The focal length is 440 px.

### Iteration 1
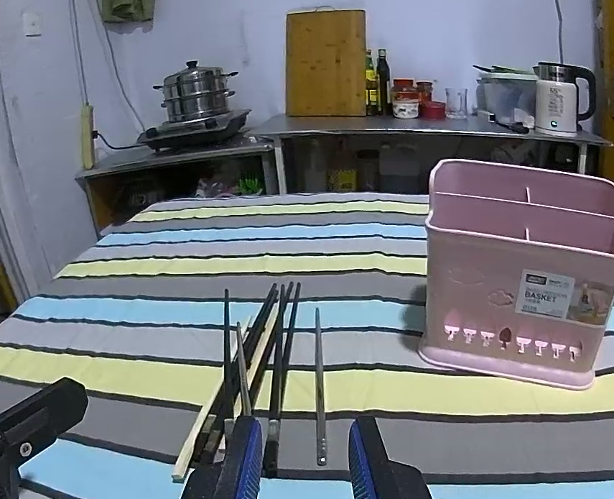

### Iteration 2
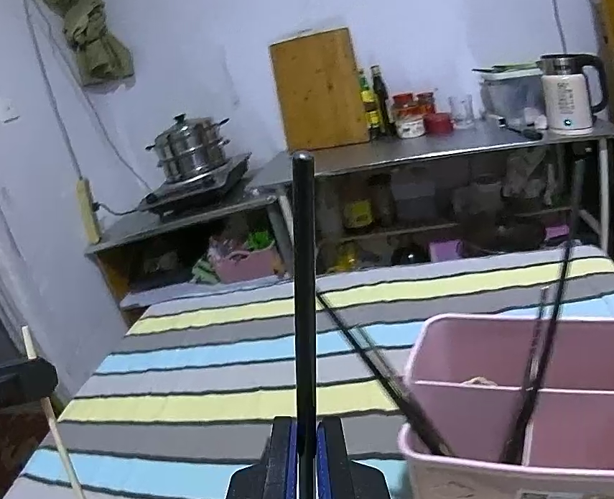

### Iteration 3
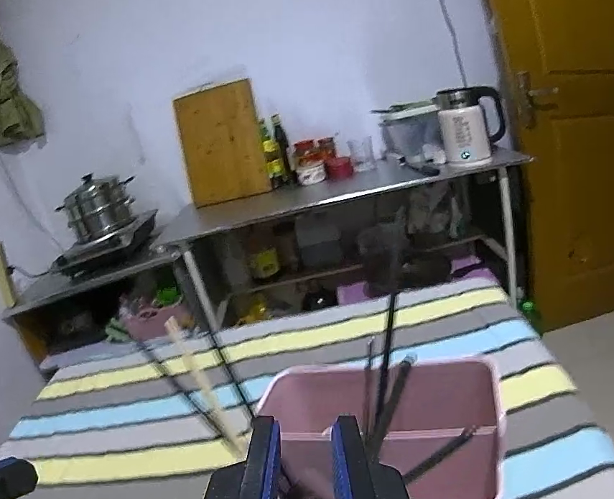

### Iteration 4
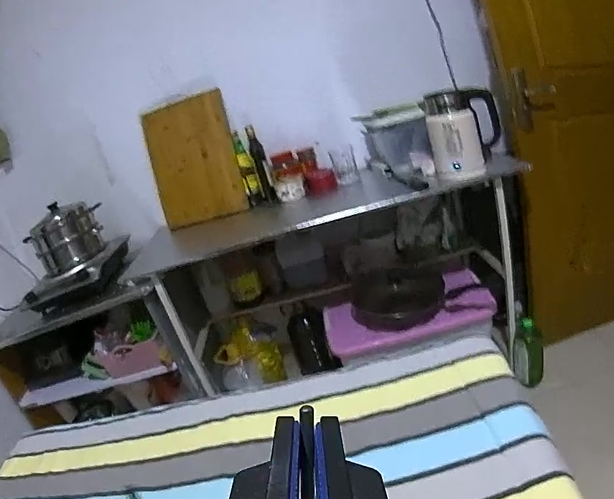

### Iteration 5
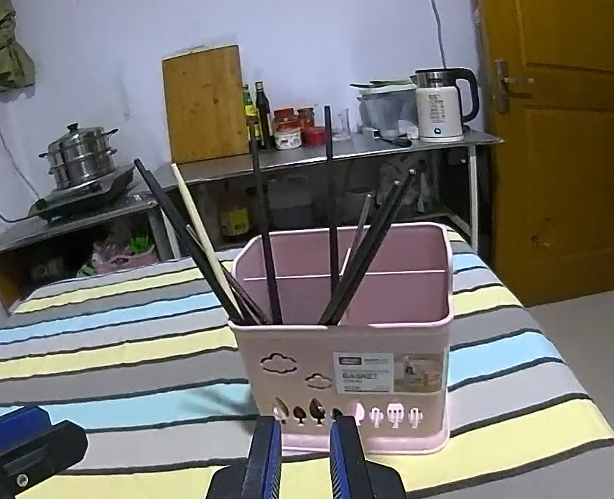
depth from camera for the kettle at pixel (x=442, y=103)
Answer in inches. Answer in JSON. {"answer_in": 50.4}
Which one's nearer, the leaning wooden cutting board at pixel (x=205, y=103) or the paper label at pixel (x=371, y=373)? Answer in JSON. {"answer": "paper label"}
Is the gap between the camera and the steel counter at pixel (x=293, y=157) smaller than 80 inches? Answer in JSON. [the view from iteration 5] {"answer": true}
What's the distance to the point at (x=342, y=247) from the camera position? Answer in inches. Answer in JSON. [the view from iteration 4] {"answer_in": 61.7}
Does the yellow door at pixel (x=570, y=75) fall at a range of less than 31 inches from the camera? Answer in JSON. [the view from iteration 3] {"answer": false}
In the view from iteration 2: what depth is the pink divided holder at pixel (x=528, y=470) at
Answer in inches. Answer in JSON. {"answer_in": 7.2}
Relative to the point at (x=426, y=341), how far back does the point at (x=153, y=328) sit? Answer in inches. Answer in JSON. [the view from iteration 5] {"answer_in": 10.7}
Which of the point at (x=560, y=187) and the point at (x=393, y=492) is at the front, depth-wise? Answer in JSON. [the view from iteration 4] {"answer": "point at (x=393, y=492)"}
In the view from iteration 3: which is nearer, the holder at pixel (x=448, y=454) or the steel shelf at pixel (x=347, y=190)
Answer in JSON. {"answer": "holder"}
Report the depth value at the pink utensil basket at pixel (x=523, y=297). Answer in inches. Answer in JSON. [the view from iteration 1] {"answer_in": 11.0}
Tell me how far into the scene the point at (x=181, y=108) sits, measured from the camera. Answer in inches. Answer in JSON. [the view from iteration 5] {"answer_in": 64.5}
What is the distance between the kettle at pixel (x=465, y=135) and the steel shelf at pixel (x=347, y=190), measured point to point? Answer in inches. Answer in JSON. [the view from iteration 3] {"answer_in": 15.6}
